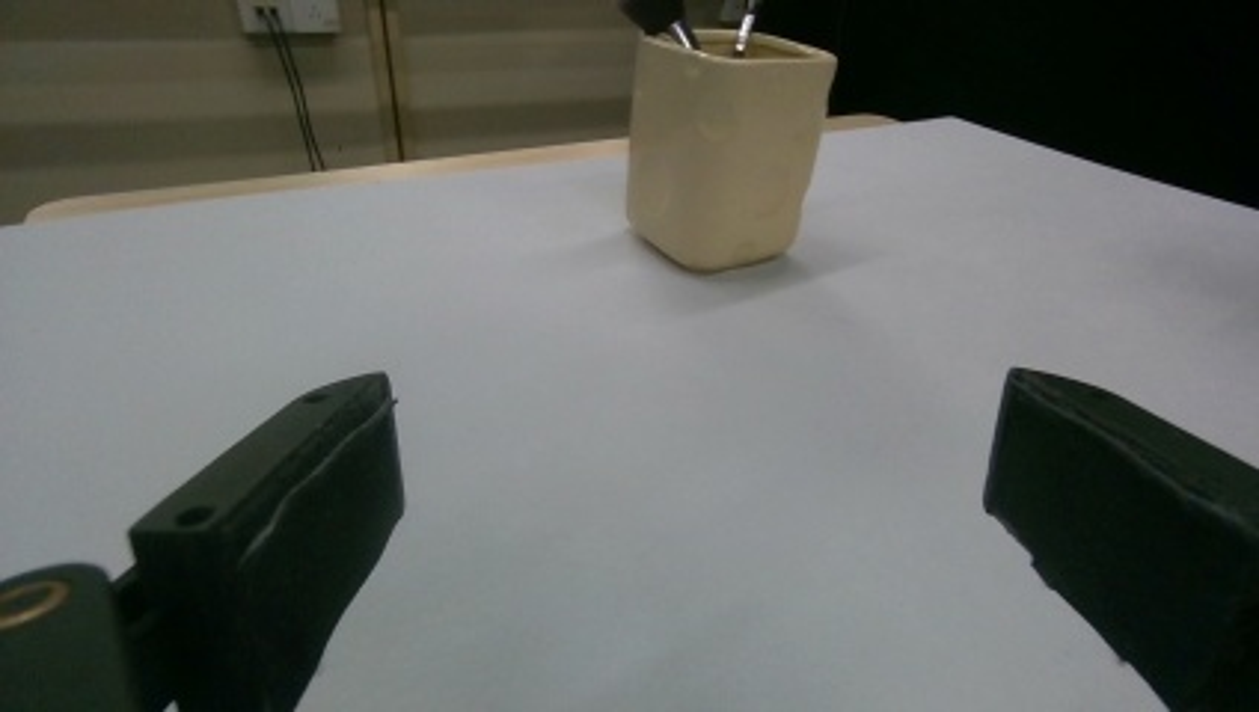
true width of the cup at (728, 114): 98 mm
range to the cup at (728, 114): 294 mm
